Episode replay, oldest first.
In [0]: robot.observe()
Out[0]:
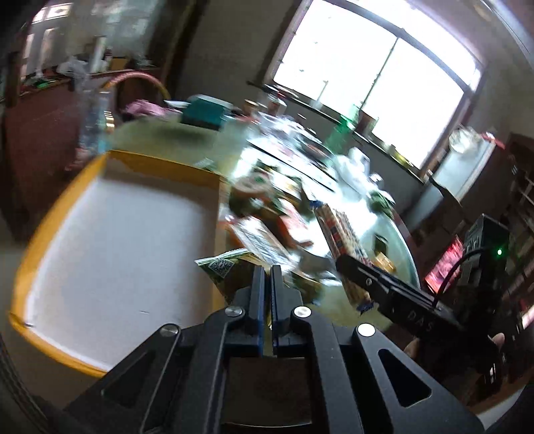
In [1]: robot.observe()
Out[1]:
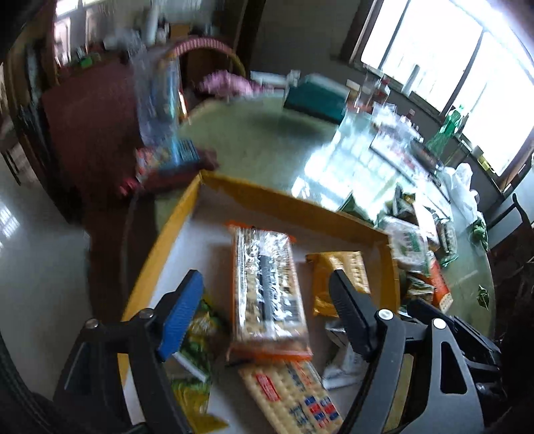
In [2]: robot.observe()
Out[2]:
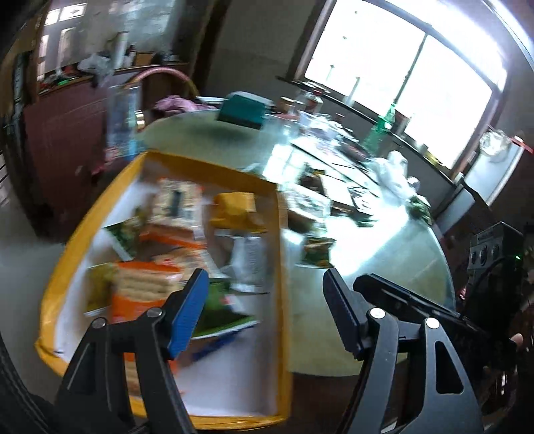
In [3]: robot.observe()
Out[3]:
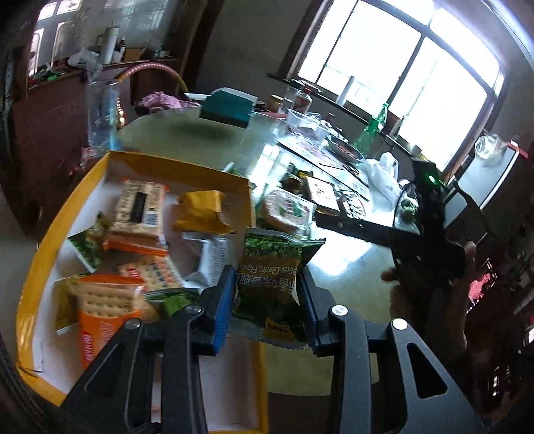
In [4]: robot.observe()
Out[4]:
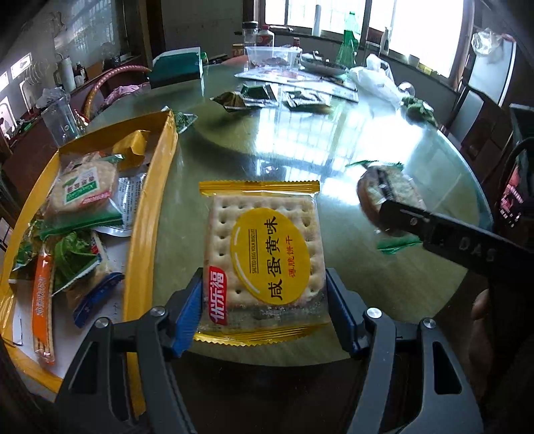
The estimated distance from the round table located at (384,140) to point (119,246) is 415 mm.
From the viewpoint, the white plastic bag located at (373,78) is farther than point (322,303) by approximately 308 mm.
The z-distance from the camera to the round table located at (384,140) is 308 mm.
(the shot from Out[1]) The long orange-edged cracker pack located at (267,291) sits 149 mm from the camera.
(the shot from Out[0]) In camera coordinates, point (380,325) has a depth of 314 mm.
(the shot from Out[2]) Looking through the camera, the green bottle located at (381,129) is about 777 mm away.
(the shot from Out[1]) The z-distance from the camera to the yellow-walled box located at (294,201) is 203 mm.
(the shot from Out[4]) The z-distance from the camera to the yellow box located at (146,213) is 135 mm.
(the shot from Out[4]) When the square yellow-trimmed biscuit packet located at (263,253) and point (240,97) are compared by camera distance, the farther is point (240,97).
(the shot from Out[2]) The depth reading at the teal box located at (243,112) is 508 mm.
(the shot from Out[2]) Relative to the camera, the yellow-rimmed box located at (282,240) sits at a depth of 238 mm.
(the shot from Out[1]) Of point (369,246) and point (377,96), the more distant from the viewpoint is point (377,96).
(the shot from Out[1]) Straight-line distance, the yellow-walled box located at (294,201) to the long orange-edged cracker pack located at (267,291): 94 mm.
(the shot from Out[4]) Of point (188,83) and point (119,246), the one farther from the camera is point (188,83).
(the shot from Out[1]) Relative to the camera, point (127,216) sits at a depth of 200 mm.
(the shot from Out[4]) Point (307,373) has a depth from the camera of 129 mm.
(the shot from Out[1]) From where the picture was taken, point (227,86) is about 448 mm away.
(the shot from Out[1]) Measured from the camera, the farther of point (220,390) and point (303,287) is point (303,287).
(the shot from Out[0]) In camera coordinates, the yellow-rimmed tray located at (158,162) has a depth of 302 mm.
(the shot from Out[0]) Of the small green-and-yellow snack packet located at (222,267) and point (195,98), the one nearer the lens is the small green-and-yellow snack packet located at (222,267).
